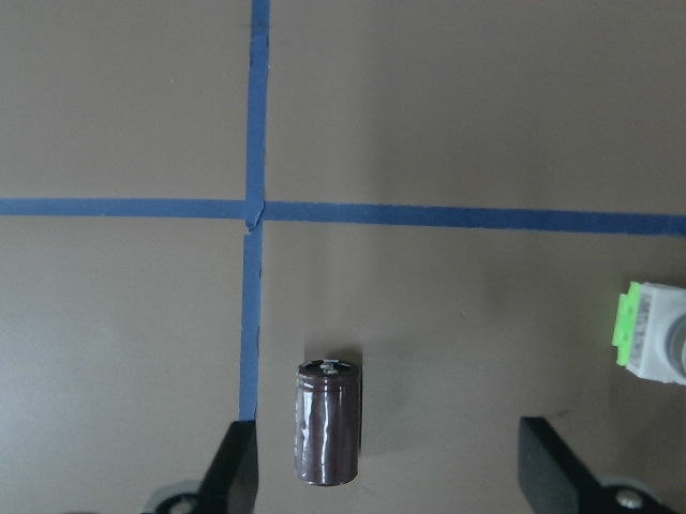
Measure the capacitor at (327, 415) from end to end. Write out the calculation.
Real span ~ 5.6 cm
Opposite edges: (327, 360), (327, 485)
Span in pixels = 485 - 360 = 125 px
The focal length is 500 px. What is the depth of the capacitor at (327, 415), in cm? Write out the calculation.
Distance from the camera = focal length * real span / span in pixels = 500 * 5.6 / 125 = 22.4 cm
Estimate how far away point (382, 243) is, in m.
0.244
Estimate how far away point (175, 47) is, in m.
0.258
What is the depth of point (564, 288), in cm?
23.0
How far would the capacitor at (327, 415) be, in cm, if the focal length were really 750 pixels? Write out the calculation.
Distance from the camera = focal length * real span / span in pixels = 750 * 5.6 / 125 = 33.6 cm
